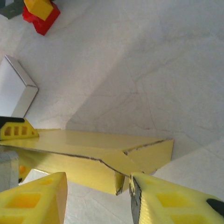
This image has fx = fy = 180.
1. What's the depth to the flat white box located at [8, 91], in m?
Around 0.407 m.
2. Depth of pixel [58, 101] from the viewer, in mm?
Around 360 mm.
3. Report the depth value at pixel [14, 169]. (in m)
Around 0.137 m.
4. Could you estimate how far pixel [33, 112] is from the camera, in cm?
Around 40.2 cm.
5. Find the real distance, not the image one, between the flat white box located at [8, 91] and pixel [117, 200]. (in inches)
Around 13.2 in.
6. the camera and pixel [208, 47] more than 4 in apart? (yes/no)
Yes.
